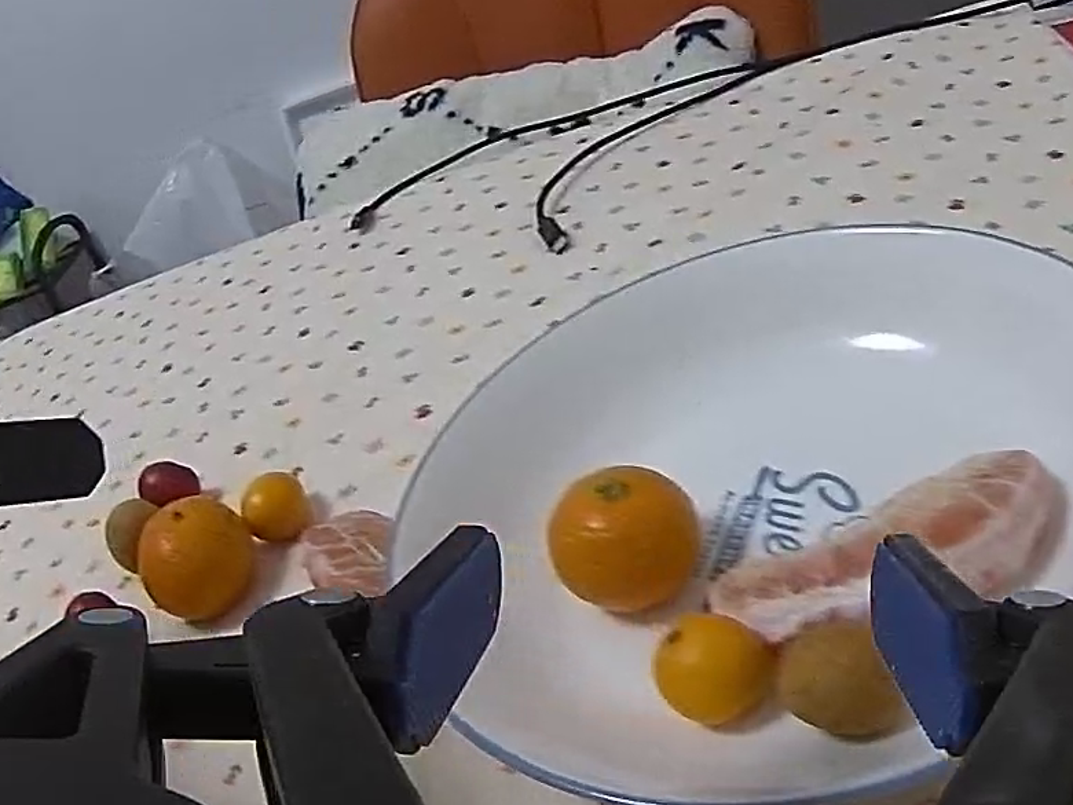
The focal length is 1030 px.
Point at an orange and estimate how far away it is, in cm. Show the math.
Pixel: (623, 523)
Edges: (548, 538), (698, 538)
Size in pixels = 698 - 548 = 150 px
True size ≈ 3.8 cm
Depth = focal length × true size / size in pixels = 1030 × 3.8 / 150 = 26.1 cm
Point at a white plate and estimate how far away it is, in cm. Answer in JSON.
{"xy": [823, 368], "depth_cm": 31.7}
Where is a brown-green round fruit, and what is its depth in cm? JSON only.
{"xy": [830, 679], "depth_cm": 20.5}
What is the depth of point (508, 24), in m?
0.99
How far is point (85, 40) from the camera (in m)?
1.66
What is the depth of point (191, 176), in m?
1.61
